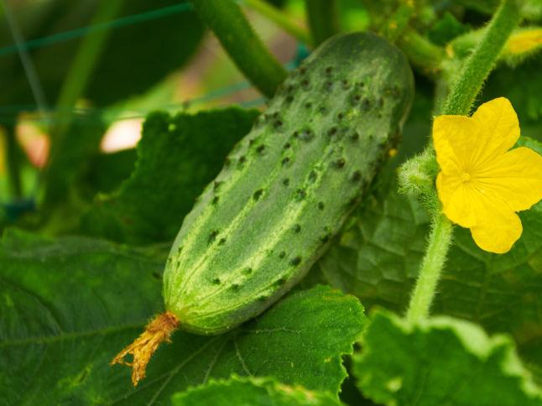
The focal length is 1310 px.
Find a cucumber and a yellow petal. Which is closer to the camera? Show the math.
Cucumber: pixel (282, 191), depth ≈ 39.6 cm
Yellow petal: pixel (515, 178), depth ≈ 35.4 cm
Depths: 35.4 < 39.6
Closer to the camera: yellow petal
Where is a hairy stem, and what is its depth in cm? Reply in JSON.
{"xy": [482, 59], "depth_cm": 37.0}
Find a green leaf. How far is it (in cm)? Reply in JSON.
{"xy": [168, 174], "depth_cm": 44.9}
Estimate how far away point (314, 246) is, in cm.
39.5
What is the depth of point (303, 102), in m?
0.414
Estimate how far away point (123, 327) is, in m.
0.421
